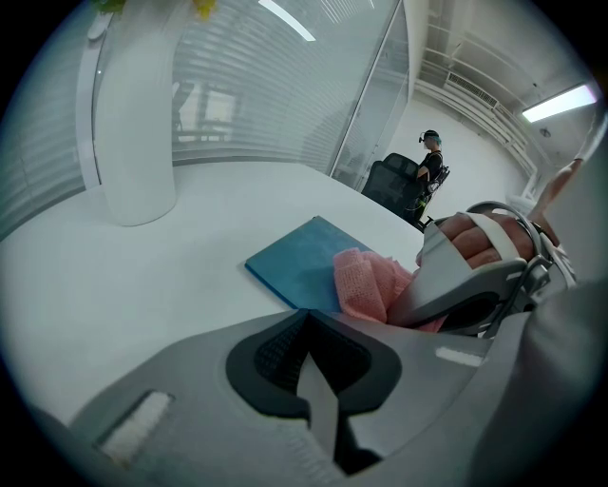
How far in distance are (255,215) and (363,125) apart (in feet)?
4.22

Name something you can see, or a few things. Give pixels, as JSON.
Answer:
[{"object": "vase", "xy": [133, 124]}]

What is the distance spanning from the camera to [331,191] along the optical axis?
441 mm

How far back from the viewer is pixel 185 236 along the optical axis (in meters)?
0.14

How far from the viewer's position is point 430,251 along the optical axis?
0.10 meters

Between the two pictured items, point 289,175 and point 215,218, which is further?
point 289,175

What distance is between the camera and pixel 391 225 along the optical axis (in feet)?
1.26

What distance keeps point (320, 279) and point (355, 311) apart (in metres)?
0.05

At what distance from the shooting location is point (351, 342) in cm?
6.9

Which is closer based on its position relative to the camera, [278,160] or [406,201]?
[278,160]

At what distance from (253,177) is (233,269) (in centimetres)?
28.4

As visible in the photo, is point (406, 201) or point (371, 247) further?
point (406, 201)

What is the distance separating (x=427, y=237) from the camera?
0.12 metres

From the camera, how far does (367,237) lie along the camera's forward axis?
27.6 centimetres

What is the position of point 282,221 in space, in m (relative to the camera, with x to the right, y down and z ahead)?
(-0.031, -0.032, 0.226)

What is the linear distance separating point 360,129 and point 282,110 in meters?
0.85

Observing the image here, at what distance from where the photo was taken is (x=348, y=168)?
119.6cm

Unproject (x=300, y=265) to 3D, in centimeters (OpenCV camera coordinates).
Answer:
(-0.2, 2.7, 15.6)
